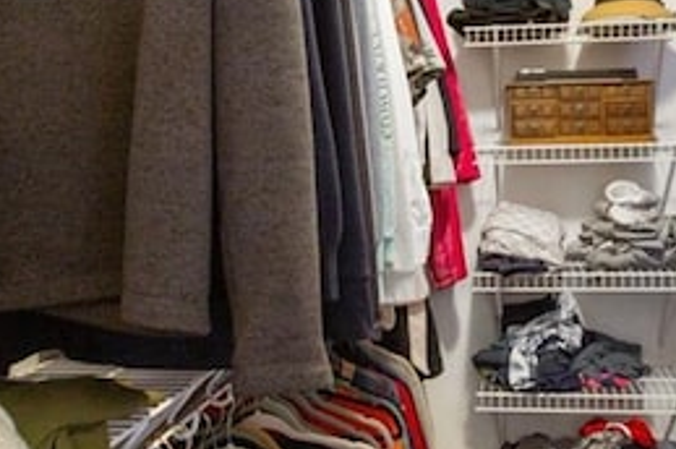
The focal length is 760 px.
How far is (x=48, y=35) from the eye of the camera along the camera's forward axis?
0.84 meters

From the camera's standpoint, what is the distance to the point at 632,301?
7.14 ft

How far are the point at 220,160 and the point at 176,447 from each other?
62 cm

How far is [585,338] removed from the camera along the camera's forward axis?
211cm

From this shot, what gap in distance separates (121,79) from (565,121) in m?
1.41

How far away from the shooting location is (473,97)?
2.25m

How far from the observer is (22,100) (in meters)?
0.85

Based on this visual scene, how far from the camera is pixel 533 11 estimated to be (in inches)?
76.7

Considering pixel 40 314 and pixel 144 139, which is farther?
pixel 40 314

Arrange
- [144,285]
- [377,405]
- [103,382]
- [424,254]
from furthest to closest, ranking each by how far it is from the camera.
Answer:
[377,405]
[424,254]
[103,382]
[144,285]

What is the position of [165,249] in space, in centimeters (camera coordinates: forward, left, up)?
(74, 15, -2)

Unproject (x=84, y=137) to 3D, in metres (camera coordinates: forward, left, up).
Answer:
(0.85, 0.26, 0.10)

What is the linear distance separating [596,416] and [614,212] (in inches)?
24.4

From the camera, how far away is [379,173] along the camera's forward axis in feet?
3.67

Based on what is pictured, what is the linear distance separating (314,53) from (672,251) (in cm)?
145

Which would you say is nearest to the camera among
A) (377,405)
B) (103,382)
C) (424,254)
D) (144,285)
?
(144,285)

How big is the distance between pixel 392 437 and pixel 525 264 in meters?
0.74

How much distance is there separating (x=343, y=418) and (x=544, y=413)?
1047 millimetres

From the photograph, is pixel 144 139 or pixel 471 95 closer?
pixel 144 139

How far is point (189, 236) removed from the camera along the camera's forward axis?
0.74 metres

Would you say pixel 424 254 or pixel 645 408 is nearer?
pixel 424 254

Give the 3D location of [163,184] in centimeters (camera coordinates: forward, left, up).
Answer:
(74, 16, 4)

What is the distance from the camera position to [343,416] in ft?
4.74
